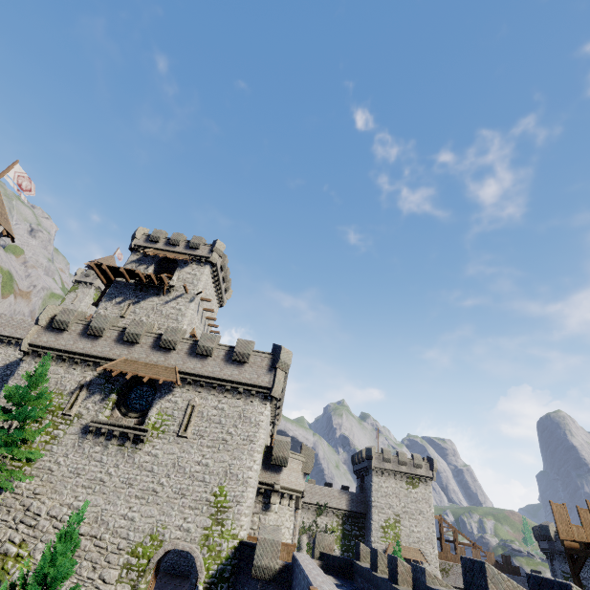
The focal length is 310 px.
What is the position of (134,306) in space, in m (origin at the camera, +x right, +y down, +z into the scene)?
(-17.56, 1.31, 33.23)

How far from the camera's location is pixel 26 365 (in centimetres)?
2346

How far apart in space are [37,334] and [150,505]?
53.5 feet

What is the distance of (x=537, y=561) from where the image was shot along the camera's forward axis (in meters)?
78.0

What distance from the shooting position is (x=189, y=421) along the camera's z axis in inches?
869

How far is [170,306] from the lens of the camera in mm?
33607

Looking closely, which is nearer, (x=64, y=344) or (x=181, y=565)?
(x=64, y=344)

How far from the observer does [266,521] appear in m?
23.1

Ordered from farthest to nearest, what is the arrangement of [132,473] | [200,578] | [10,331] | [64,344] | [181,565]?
[10,331], [181,565], [64,344], [132,473], [200,578]

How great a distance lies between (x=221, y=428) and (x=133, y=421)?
644 centimetres

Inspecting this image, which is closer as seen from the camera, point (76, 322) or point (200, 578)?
point (200, 578)

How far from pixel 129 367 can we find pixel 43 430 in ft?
19.6

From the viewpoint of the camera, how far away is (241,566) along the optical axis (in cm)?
1788

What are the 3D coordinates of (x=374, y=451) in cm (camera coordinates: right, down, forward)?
(1312, 2611, 5106)

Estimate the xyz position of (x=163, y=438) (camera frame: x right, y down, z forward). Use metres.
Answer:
(-9.21, 10.09, 21.43)

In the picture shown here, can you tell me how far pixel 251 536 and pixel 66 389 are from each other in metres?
17.1

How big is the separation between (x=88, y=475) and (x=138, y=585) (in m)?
7.04

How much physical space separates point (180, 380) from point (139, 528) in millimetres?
9176

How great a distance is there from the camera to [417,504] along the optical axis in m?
47.9

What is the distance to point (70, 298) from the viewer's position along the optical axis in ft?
222

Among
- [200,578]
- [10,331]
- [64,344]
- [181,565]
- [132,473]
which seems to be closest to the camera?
[200,578]

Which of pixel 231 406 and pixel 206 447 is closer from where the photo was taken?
pixel 206 447

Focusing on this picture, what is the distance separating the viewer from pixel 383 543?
44838 millimetres
